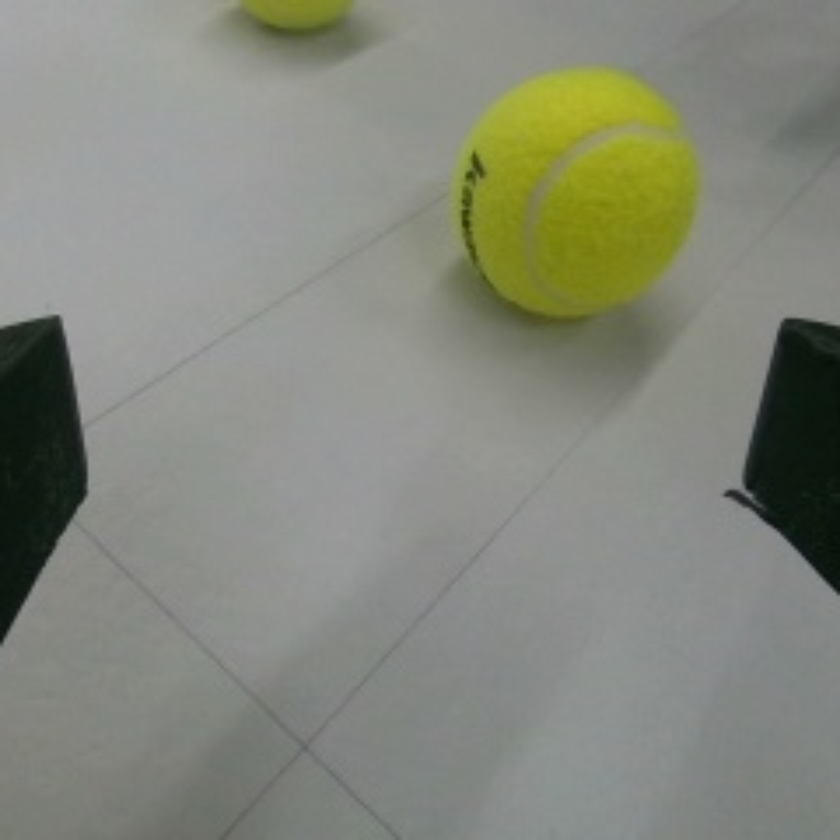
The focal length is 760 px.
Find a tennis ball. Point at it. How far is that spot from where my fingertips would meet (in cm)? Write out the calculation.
Where the fingertips would meet: pixel (400, 386), depth ~ 10.8 cm
Tennis ball: pixel (575, 176), depth ~ 18.4 cm
Forward = object depth - fingertip depth = 18.4 - 10.8 = 7.6 cm
Right of the fingertips ~ 4.6 cm
Down from the fingertips ~ -5.4 cm
Straight-line distance = sqrt(forward**2 + right**2 + down**2) = sqrt(7.6**2 + 4.6**2 + (-5.4)**2) = 10.4 cm
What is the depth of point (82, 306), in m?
0.212
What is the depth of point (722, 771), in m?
0.146
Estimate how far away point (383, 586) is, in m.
0.165
